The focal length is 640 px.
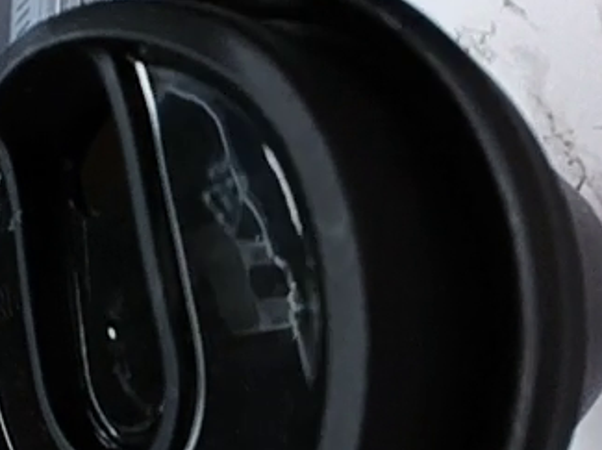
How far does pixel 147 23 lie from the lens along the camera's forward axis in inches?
2.53

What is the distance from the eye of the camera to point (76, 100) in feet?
0.26

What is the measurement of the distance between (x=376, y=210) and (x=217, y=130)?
1.9 centimetres

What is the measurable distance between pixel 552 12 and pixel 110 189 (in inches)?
5.52

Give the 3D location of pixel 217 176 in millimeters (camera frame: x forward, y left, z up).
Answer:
(63, 8, 5)

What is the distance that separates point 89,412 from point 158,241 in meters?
0.03

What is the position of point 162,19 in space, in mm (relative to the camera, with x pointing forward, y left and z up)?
(63, 14, 21)

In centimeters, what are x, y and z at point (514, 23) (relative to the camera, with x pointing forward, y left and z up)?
(17.2, -6.2, 5.9)

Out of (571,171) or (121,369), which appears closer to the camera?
(121,369)

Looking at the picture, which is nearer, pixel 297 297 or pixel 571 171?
pixel 297 297

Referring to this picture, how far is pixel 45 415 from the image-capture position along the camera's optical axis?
81mm

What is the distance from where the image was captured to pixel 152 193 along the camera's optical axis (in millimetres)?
67

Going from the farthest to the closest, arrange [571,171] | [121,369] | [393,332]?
[571,171], [121,369], [393,332]

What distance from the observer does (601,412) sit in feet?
0.47

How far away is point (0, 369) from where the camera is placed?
0.09 metres

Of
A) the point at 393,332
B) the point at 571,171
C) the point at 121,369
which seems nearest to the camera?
the point at 393,332

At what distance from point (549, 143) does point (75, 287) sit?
130 millimetres

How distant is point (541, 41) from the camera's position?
166mm

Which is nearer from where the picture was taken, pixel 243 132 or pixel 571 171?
pixel 243 132

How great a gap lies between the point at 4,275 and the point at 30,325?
0.033 feet

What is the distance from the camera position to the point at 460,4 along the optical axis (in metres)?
0.18

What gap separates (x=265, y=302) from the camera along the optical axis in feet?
0.20

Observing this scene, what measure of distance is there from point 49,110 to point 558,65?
13.6 cm
